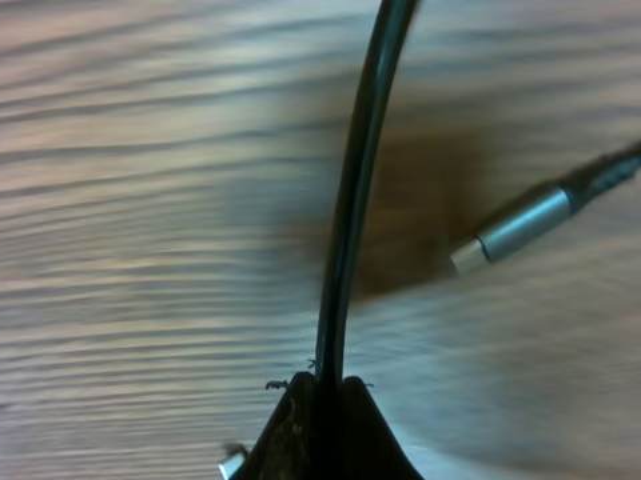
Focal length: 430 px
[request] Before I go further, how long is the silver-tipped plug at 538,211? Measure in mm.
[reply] 30 millimetres.
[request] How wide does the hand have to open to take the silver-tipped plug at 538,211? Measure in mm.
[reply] 10 millimetres.
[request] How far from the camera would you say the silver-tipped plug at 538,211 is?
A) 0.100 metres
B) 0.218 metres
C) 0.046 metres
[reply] A
